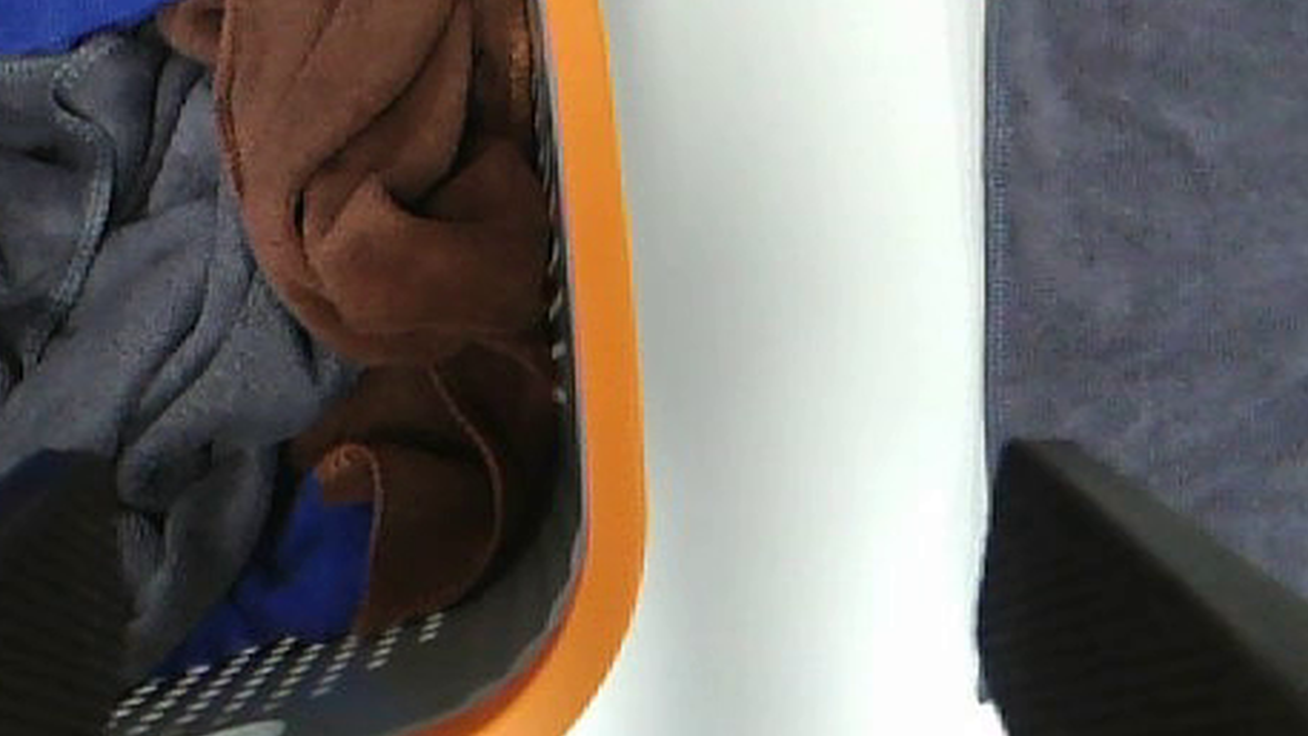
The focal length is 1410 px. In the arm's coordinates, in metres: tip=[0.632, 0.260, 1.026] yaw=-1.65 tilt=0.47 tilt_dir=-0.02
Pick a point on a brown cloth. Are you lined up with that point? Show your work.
Brown cloth: pixel (364, 35)
Where the gripper would land: (552, 424)
Gap right in the image ≈ -0.048 m
Gap up in the image ≈ 0.087 m
Image right, in the arm's axes = (cos(yaw), sin(yaw)) = (cos(-1.65), sin(-1.65)) = (-0.079, -0.997)
Image up, in the arm's axes = (-sin(yaw), cos(yaw)) = (0.997, -0.079)
Move = gap right · image right + gap up · image up = -0.048 · (-0.079, -0.997) + 0.087 · (0.997, -0.079) = (0.091, 0.041) m
New position = tip + move = (0.632, 0.260) + (0.091, 0.041) = (0.723, 0.301) m
Distance to move = √(0.091² + 0.041²) = 0.100 m
Lined up (within 0.02 m)? 0.100 ≥ 0.02, so no
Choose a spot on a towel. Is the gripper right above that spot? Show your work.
Towel: pixel (1229, 158)
Where the gripper would land: (552, 424)
Gap right in the image ≈ 0.197 m
Gap up in the image ≈ 0.070 m
Image right, in the arm's axes = (cos(yaw), sin(yaw)) = (cos(-1.65), sin(-1.65)) = (-0.079, -0.997)
Image up, in the arm's axes = (-sin(yaw), cos(yaw)) = (0.997, -0.079)
Move = gap right · image right + gap up · image up = 0.197 · (-0.079, -0.997) + 0.070 · (0.997, -0.079) = (0.054, -0.202) m
New position = tip + move = (0.632, 0.260) + (0.054, -0.202) = (0.686, 0.058) m
Distance to move = √(0.054² + (-0.202)²) = 0.209 m
Lined up (within 0.02 m)? 0.209 ≥ 0.02, so no
